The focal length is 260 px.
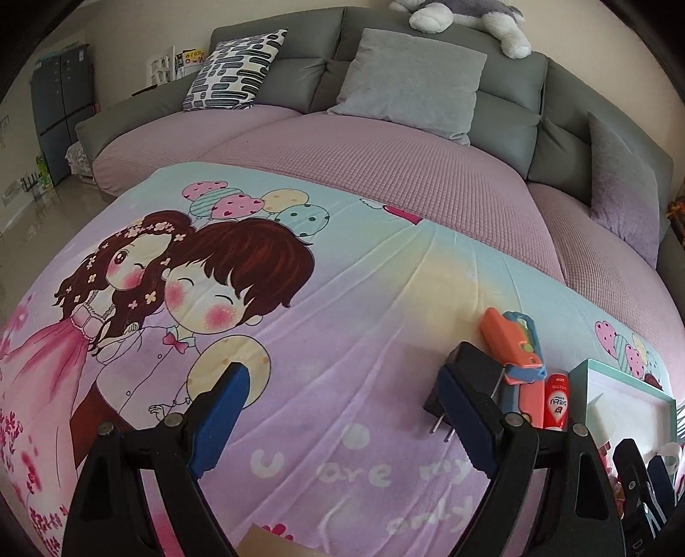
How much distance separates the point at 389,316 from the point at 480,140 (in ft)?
2.407

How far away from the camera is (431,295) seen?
229 millimetres

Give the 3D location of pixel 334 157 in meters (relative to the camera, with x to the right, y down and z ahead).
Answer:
(-0.013, -0.240, 0.415)

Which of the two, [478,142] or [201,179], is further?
[478,142]

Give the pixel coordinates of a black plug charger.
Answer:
(467, 373)

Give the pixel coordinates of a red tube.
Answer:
(557, 401)

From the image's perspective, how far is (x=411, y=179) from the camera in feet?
1.264

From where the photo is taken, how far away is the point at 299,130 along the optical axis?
509mm

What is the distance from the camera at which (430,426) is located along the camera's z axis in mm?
159

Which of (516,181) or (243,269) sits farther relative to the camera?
(516,181)

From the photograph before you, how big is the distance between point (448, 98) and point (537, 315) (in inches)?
25.04

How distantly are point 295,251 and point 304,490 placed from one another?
0.201m

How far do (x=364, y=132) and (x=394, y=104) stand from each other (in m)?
0.172

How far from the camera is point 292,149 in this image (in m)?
0.435

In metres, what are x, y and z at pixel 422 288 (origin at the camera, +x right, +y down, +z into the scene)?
(0.074, -0.006, 0.233)

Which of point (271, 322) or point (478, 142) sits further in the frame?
point (478, 142)

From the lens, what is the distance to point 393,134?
521mm

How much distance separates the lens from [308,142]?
0.460 metres

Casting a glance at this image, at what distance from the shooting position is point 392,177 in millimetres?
384
